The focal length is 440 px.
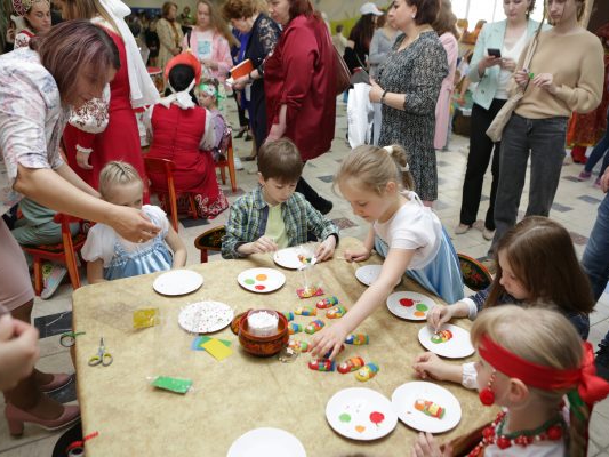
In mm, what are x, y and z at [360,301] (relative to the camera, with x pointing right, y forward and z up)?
(178, 1386, -231)

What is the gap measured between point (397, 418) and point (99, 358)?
817 millimetres

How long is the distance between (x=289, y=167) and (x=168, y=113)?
2188 mm

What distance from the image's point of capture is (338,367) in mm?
1219

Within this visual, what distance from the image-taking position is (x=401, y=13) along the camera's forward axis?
2.44 meters

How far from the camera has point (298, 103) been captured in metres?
2.87

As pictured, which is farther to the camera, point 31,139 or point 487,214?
point 487,214

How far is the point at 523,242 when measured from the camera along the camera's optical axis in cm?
133

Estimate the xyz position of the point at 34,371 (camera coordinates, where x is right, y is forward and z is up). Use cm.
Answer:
(-117, 191, -62)

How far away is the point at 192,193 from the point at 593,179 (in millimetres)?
4692

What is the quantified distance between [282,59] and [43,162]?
76.1 inches

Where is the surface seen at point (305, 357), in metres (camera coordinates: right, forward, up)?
(0.00, 1.26, -0.37)

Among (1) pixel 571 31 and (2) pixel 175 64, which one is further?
(2) pixel 175 64

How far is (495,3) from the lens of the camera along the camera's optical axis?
9.44m

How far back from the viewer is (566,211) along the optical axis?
4367 millimetres

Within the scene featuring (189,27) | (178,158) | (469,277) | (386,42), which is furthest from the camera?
(189,27)

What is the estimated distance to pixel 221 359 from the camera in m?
1.24

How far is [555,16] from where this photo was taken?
238 cm

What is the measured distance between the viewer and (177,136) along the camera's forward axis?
148 inches

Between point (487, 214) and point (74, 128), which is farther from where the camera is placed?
point (487, 214)

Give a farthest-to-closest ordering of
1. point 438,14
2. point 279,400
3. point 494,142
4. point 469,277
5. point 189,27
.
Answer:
point 189,27, point 494,142, point 438,14, point 469,277, point 279,400

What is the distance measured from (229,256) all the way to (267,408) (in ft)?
3.24

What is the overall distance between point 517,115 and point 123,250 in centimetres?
242
